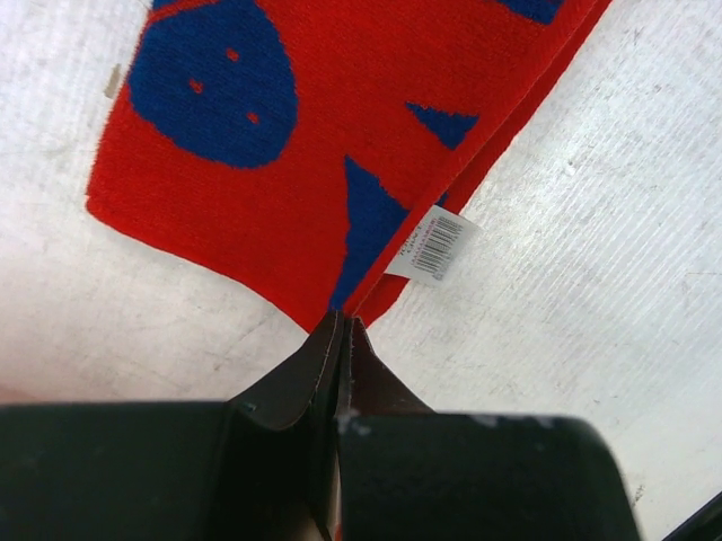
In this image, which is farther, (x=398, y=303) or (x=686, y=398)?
(x=686, y=398)

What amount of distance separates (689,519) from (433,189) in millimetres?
244

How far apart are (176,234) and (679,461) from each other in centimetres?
26.8

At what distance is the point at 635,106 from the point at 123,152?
0.19m

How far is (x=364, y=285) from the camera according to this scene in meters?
0.17

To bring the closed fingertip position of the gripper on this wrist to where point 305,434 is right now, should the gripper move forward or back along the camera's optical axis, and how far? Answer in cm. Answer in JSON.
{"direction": "back", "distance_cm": 9.2}

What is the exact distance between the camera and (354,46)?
0.14 meters

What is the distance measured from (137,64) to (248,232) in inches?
2.65

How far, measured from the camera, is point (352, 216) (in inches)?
6.63

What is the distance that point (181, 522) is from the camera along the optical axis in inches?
1.16

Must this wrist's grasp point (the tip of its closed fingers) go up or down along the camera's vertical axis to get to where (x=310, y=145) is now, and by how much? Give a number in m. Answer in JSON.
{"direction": "up", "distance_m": 0.063}

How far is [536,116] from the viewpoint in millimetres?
160

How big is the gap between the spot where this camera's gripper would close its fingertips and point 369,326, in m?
0.05

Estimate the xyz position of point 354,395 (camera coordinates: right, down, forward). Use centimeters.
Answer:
(-0.1, 2.2, 8.3)

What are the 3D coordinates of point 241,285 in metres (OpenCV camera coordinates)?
(-0.049, 0.004, 0.188)

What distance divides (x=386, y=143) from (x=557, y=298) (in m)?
0.10

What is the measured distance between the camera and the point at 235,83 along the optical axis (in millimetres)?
149

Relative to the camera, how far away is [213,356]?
7.93 inches

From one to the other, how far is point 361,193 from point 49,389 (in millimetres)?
177

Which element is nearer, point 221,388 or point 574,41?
point 574,41

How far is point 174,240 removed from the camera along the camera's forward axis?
0.571ft

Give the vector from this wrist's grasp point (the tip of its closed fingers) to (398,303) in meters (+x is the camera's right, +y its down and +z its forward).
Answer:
(0.022, -0.005, 0.041)

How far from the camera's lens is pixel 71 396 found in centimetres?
21.1

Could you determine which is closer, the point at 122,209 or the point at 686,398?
the point at 122,209

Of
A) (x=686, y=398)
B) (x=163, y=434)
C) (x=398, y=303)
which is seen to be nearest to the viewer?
(x=163, y=434)

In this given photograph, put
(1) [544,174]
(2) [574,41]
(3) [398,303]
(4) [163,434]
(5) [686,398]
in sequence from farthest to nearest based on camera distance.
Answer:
(5) [686,398] → (3) [398,303] → (1) [544,174] → (2) [574,41] → (4) [163,434]

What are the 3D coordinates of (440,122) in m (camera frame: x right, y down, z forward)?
(0.028, -0.053, 0.154)
